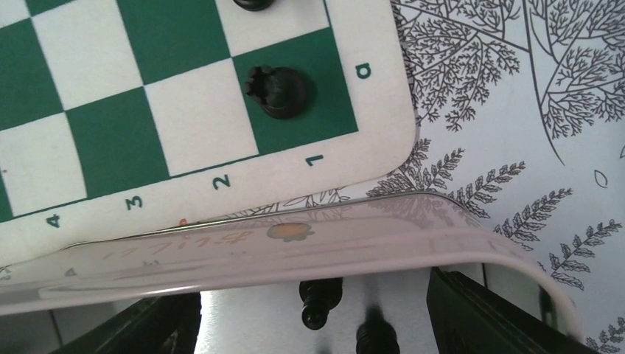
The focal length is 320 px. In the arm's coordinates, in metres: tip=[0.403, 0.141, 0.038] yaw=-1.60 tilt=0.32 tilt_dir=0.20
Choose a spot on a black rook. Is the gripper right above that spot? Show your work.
Black rook: at (278, 91)
Where the gripper would land: (324, 267)
Gap right in the picture ≈ -0.012 m
Gap up in the picture ≈ 0.060 m
Picture right, in the arm's axes = (cos(yaw), sin(yaw)) = (cos(-1.60), sin(-1.60)) = (-0.029, -1.000)
Picture up, in the arm's axes = (-sin(yaw), cos(yaw)) = (1.000, -0.029)
Move = gap right · picture right + gap up · picture up = -0.012 · (-0.029, -1.000) + 0.060 · (1.000, -0.029) = (0.060, 0.010) m
New position = tip + move = (0.403, 0.141) + (0.060, 0.010) = (0.463, 0.151) m
Length of the move = √(0.060² + 0.010²) = 0.061 m
Lined up (within 0.02 m)? 0.061 ≥ 0.02, so no
